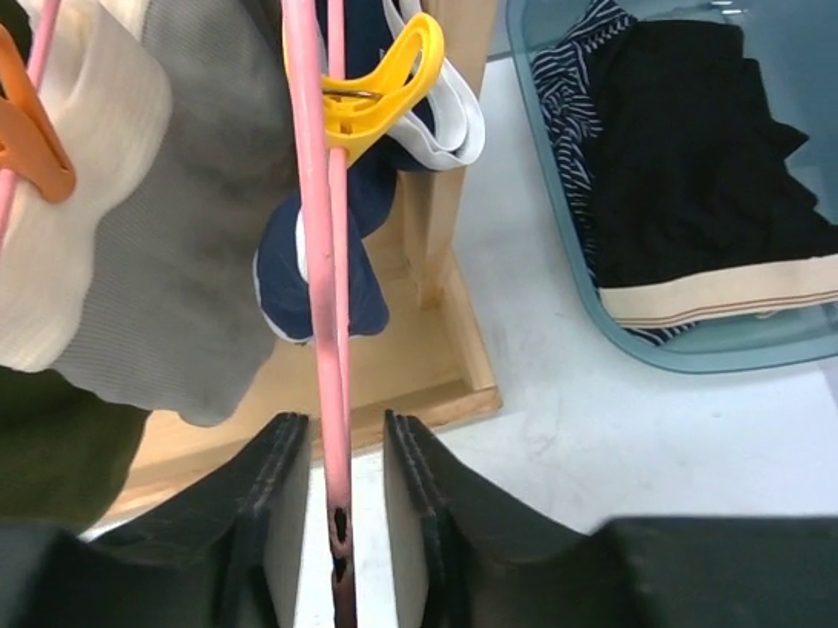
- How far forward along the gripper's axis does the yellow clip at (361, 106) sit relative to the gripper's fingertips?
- approximately 58 millimeters
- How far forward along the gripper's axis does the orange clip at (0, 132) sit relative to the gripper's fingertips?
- approximately 34 millimeters
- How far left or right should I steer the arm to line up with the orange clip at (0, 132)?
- left by 71 millimeters
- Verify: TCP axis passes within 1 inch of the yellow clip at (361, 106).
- nope
